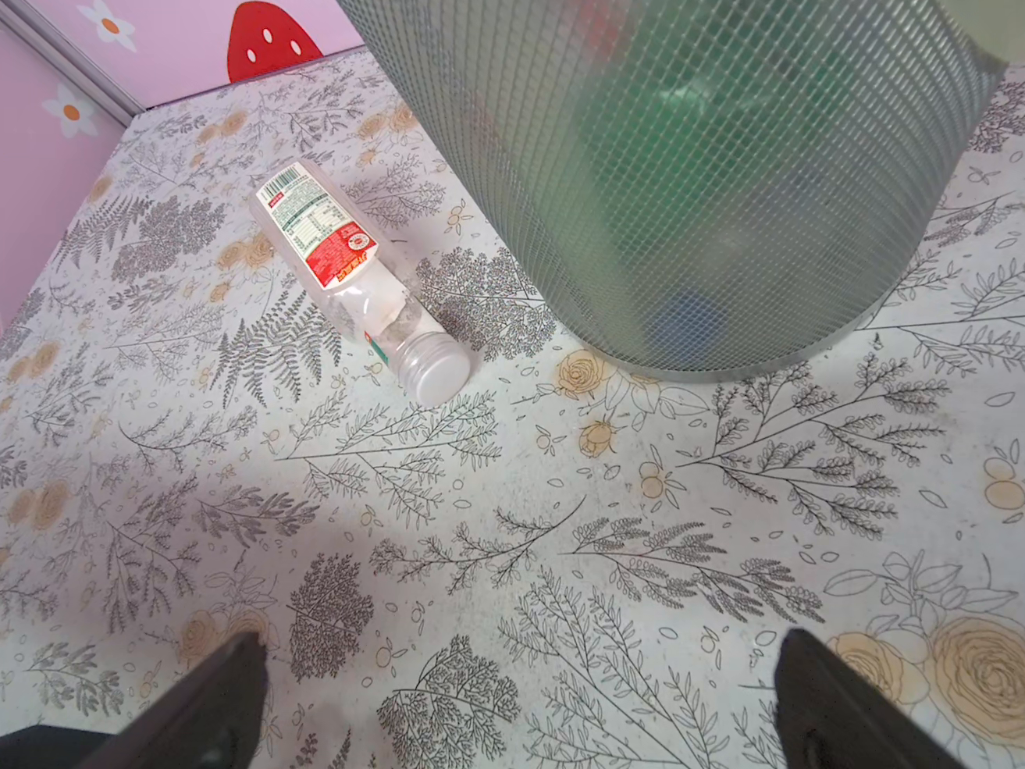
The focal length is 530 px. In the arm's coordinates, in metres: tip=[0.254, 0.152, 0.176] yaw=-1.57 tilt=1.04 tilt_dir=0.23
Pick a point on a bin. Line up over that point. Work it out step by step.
Bin: pixel (672, 151)
Going straight down, the gripper lands at: (654, 680)
Offset right in the image: about 0.045 m
Offset up in the image: about 0.119 m
Image right, in the arm's axes = (cos(yaw), sin(yaw)) = (cos(-1.57), sin(-1.57)) = (0.001, -1.000)
Image up, in the arm's axes = (-sin(yaw), cos(yaw)) = (1.000, 0.001)
Move = offset right * image right + offset up * image up = 0.045 * (0.001, -1.000) + 0.119 * (1.000, 0.001) = (0.119, -0.045) m
Goal = tip + move = (0.254, 0.152) + (0.119, -0.045) = (0.373, 0.107) m
Distance to move = sqrt(0.119^2 + (-0.045)^2) = 0.127 m
Lined up to begin with (within 0.02 m)? 0.127 >= 0.02, so no
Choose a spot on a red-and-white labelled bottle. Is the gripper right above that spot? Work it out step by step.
Red-and-white labelled bottle: pixel (339, 256)
Going straight down, the gripper lands at: (654, 680)
Offset right in the image: about -0.155 m
Offset up in the image: about 0.219 m
Image right, in the arm's axes = (cos(yaw), sin(yaw)) = (cos(-1.57), sin(-1.57)) = (0.001, -1.000)
Image up, in the arm's axes = (-sin(yaw), cos(yaw)) = (1.000, 0.001)
Move = offset right * image right + offset up * image up = -0.155 * (0.001, -1.000) + 0.219 * (1.000, 0.001) = (0.219, 0.155) m
Goal = tip + move = (0.254, 0.152) + (0.219, 0.155) = (0.473, 0.307) m
Distance to move = sqrt(0.219^2 + 0.155^2) = 0.268 m
Lined up (within 0.02 m)? 0.268 >= 0.02, so no
